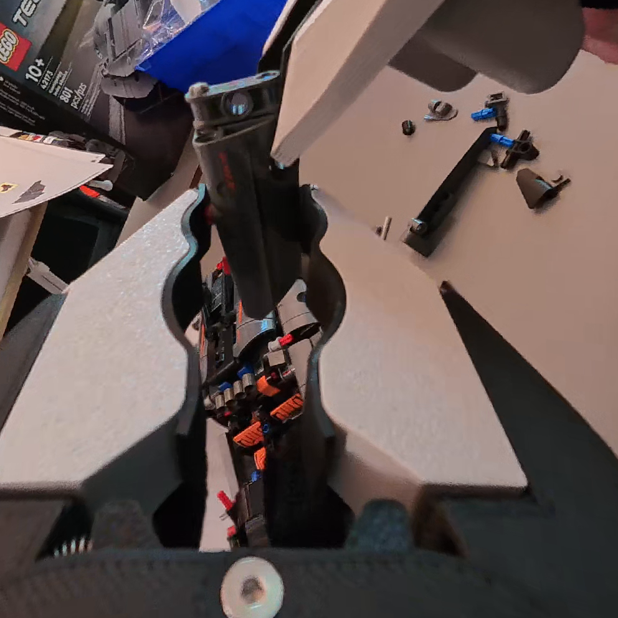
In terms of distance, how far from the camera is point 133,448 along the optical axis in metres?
0.067

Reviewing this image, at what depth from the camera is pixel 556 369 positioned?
241 mm

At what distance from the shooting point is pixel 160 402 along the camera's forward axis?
0.073 metres

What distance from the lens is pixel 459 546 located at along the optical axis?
6.3cm

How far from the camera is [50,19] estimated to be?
0.496m

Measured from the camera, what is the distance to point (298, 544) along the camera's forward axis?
0.257 metres

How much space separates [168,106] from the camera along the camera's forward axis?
60.7 centimetres

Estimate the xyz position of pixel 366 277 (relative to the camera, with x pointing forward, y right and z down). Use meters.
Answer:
(0.099, 0.010, -0.007)

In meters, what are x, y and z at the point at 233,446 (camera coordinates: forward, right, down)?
(0.340, -0.054, 0.086)

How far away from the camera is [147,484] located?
0.233ft

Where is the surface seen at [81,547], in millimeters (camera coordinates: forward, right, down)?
(66, -30, 30)

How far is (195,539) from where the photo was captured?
0.344 meters
